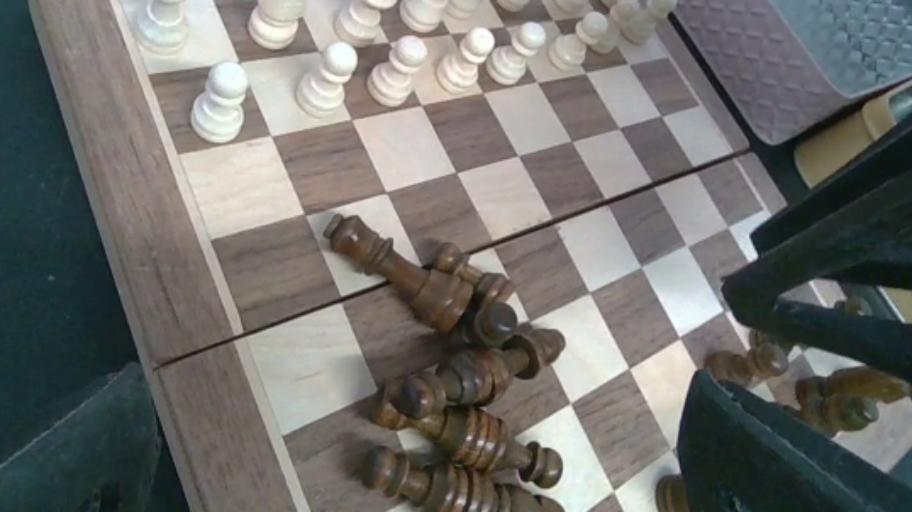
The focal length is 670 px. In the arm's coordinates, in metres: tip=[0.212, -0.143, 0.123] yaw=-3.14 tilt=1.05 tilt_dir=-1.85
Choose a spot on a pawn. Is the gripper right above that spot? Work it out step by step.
Pawn: pixel (216, 111)
Where the gripper would land: (261, 482)
Offset right in the picture: about -0.030 m
Offset up in the picture: about 0.100 m
Picture right, in the arm's axes = (cos(yaw), sin(yaw)) = (cos(-3.14), sin(-3.14)) = (-1.000, -0.002)
Picture up, in the arm's axes = (-sin(yaw), cos(yaw)) = (0.002, -1.000)
Move = offset right * picture right + offset up * picture up = -0.030 * (-1.000, -0.002) + 0.100 * (0.002, -1.000) = (0.030, -0.100) m
New position = tip + move = (0.212, -0.143) + (0.030, -0.100) = (0.242, -0.243) m
Length of the move = sqrt(0.030^2 + (-0.100)^2) = 0.104 m
Lined up (within 0.02 m)? 0.104 >= 0.02, so no
